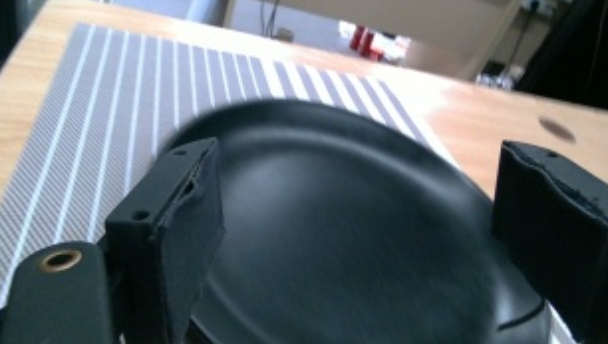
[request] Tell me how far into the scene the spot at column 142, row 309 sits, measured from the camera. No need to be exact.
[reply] Estimated at 7 centimetres.
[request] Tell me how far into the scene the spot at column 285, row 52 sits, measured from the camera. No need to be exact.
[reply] Estimated at 43 centimetres.
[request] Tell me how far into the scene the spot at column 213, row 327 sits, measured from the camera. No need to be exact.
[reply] Estimated at 16 centimetres.
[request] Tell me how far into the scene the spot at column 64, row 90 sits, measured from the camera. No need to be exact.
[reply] Estimated at 27 centimetres.
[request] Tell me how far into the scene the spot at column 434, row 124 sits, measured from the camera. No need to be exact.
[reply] Estimated at 41 centimetres.
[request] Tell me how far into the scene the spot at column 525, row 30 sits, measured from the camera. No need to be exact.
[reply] Estimated at 185 centimetres.
